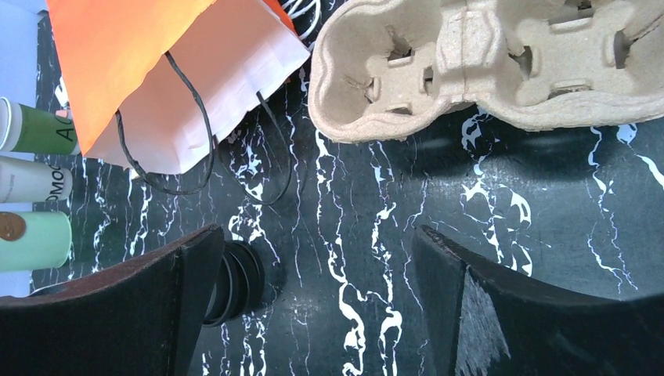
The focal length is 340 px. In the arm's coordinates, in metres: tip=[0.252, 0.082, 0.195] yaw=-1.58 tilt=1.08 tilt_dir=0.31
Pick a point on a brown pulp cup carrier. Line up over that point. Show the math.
Brown pulp cup carrier: at (554, 62)
Where the gripper would land: (426, 231)
Offset right in the picture ≈ 0.102 m
Offset up in the picture ≈ 0.101 m
Picture right, in the arm's axes = (cos(yaw), sin(yaw)) = (cos(-1.58), sin(-1.58)) = (-0.009, -1.000)
Picture up, in the arm's axes = (-sin(yaw), cos(yaw)) = (1.000, -0.009)
Move = offset right × picture right + offset up × picture up = 0.102 × (-0.009, -1.000) + 0.101 × (1.000, -0.009) = (0.100, -0.103) m
Goal = tip + move = (0.252, 0.082) + (0.100, -0.103) = (0.352, -0.021) m
Length of the move = √(0.100² + (-0.103)²) = 0.144 m
Lined up to begin with (within 0.02 m)? 0.144 ≥ 0.02, so no
